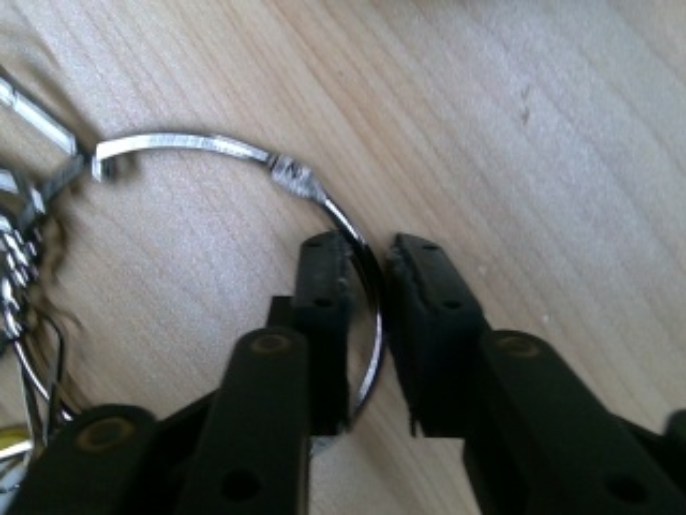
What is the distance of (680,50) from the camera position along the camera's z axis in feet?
0.332

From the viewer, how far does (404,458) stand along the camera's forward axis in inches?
4.95

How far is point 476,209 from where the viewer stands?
0.110 metres

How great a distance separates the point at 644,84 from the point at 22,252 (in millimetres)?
145

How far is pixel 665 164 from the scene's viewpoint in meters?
0.107

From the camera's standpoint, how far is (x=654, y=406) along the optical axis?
124mm

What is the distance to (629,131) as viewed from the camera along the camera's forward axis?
10.5 centimetres

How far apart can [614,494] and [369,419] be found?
8.0 centimetres

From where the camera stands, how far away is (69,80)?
0.330 ft

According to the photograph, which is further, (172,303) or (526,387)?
(172,303)

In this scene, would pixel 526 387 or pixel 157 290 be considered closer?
pixel 526 387

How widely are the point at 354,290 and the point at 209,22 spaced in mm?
65

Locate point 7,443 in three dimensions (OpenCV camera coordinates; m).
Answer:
(-0.088, 0.049, 0.118)

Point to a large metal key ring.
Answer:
(339,215)

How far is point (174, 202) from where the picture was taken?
107 mm

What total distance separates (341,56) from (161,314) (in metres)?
0.074

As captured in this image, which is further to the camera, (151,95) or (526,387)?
(151,95)

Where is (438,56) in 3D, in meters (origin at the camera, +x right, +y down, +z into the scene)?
(0.020, -0.043, 0.101)
